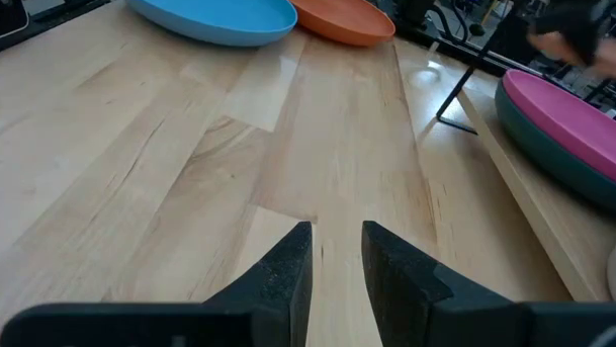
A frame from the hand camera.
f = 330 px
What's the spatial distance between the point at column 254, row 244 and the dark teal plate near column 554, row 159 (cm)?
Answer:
approximately 22.6 centimeters
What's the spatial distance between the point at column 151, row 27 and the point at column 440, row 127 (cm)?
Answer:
approximately 31.7 centimeters
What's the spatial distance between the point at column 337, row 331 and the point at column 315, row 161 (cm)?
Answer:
approximately 12.7 centimeters
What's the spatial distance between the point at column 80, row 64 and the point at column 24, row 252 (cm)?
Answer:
approximately 15.8 centimeters
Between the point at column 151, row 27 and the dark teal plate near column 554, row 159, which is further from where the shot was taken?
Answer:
the point at column 151, row 27
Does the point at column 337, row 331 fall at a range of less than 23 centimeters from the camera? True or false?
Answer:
true
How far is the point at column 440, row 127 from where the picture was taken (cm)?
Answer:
approximately 37.4 centimeters
